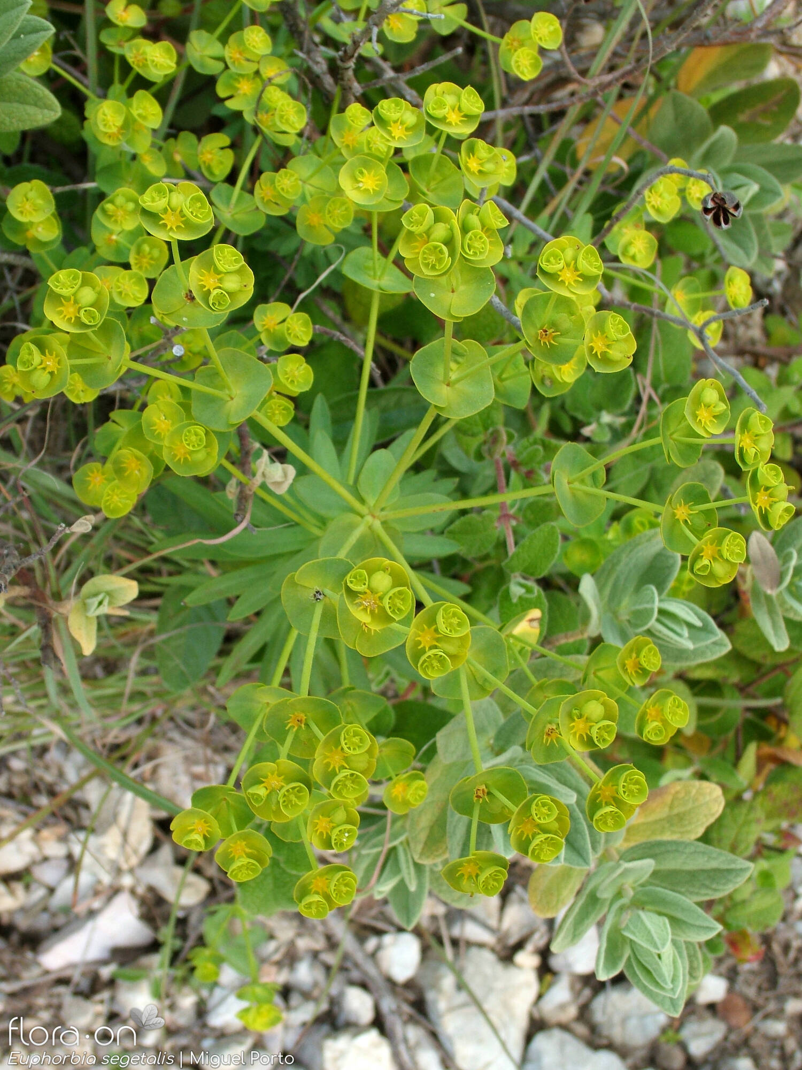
* **the green stem at pixel (362,386) distance from lens:** 0.24 m.
* **the yellowing leaf at pixel (676,812) or the green cup-shaped bract at pixel (300,723) farther away:** The yellowing leaf.
